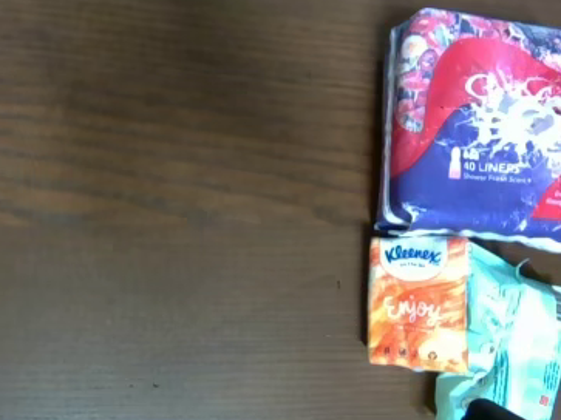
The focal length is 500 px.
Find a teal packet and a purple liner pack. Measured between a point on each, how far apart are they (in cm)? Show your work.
Teal packet: at (518, 308), depth: about 28.6 cm
Purple liner pack: at (498, 127), depth: about 26.4 cm
Gap in the image plane: about 10.1 cm
Depth gap = 28.6 - 26.4 = 2.2 cm
Distance = sqrt(gap in the image plane^2 + depth gap^2) = sqrt(10.1^2 + 2.2^2) = 10.3 cm
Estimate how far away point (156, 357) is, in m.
0.29
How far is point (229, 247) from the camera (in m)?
0.30
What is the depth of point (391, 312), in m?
0.28
